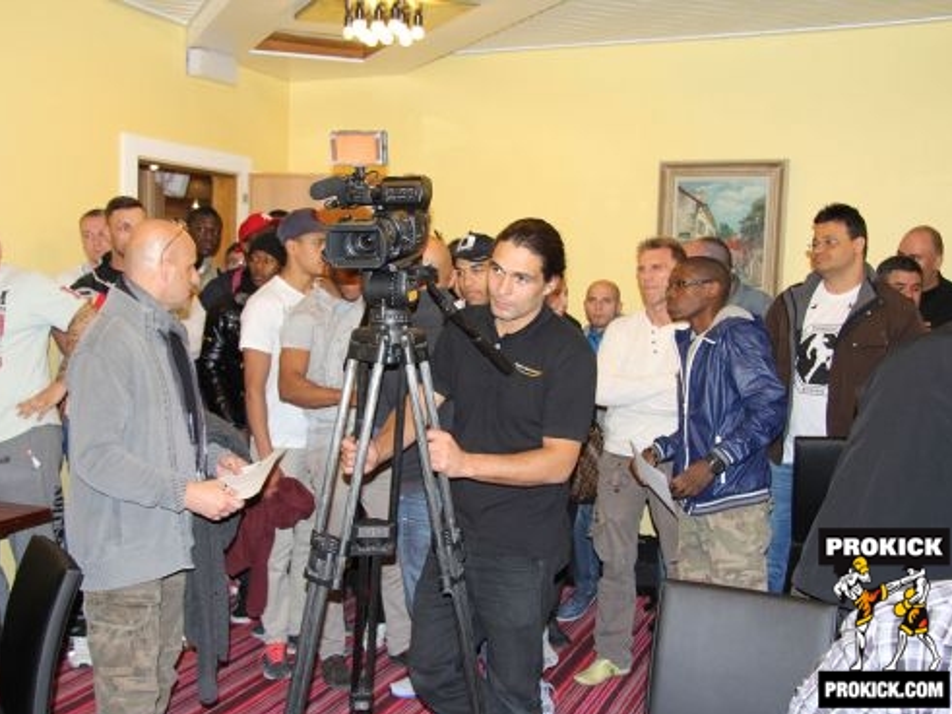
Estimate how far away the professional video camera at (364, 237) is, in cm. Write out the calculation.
Edges: (309, 192), (432, 192)
Actual size ≈ 27.4 cm
Size in the image = 432 - 309 = 123 px
Focal length ≈ 920 px
Distance = focal length × actual size / size in the image = 920 × 27.4 / 123 = 204.9 cm
